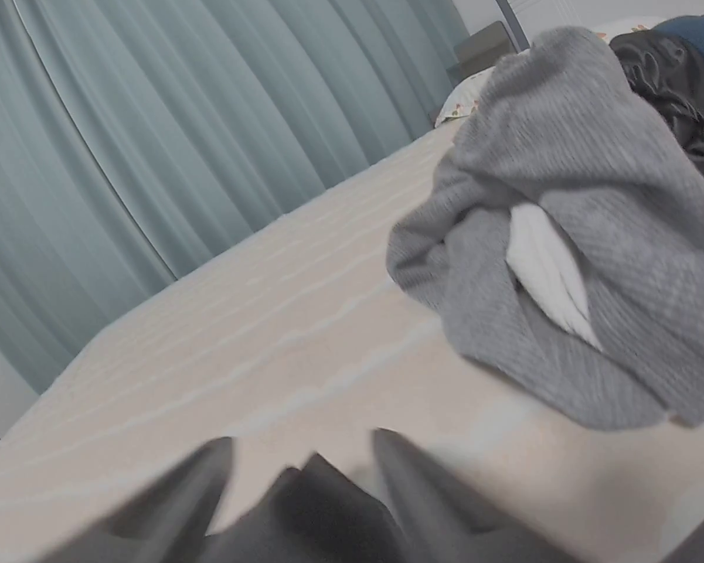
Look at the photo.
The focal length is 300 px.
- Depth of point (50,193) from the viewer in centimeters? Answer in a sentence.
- Point (50,193) sits about 98.9 cm away.
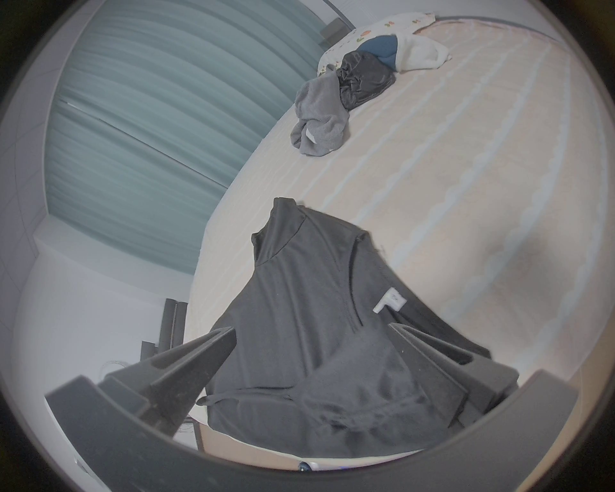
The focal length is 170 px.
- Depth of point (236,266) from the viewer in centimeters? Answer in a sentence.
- Point (236,266) sits about 47.1 cm away.
